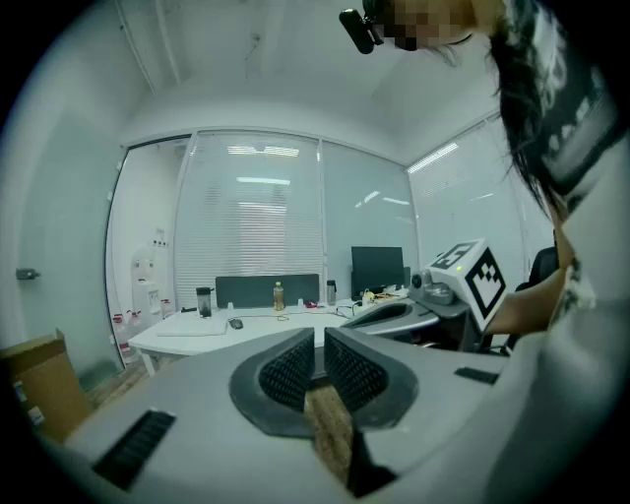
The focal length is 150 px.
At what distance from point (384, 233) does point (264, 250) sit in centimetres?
122.8

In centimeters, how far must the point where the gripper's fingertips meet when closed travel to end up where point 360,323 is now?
7.4

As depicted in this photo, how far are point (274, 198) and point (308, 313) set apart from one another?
37.91 inches

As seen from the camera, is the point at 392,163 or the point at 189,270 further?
the point at 392,163

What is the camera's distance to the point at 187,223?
97.1cm

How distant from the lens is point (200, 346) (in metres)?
0.481

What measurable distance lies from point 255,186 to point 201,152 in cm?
68.3

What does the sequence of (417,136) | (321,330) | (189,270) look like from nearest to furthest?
(321,330) → (189,270) → (417,136)

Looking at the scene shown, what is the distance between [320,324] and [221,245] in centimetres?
92.6

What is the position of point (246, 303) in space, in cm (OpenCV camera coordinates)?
(-53.3, 39.8, 103.8)

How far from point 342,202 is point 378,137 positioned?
129.1 centimetres

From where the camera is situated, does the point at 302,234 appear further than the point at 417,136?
No

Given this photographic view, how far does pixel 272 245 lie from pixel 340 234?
0.613m

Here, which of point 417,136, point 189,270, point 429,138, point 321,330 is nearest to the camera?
point 321,330

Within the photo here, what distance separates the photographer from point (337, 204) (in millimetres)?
1377

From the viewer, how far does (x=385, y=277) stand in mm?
1300

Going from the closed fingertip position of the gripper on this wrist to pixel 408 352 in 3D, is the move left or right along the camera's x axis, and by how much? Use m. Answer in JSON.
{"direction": "right", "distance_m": 0.038}

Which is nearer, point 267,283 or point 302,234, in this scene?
point 267,283

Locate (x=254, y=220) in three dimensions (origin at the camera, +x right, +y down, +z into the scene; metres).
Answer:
(-0.504, -0.256, 1.143)

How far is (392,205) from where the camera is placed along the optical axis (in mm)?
1609

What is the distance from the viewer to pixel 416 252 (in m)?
1.677

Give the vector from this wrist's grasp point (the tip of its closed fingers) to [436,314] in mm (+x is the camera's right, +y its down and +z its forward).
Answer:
(111, 10, 8)

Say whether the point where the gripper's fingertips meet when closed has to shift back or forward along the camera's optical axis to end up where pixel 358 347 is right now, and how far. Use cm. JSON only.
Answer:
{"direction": "back", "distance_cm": 3.4}

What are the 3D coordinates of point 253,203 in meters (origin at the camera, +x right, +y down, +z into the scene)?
(-0.524, -0.402, 1.150)

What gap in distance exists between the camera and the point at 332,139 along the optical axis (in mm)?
1422

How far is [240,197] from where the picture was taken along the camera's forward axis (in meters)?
1.122

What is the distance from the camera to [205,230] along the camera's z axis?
1.016m
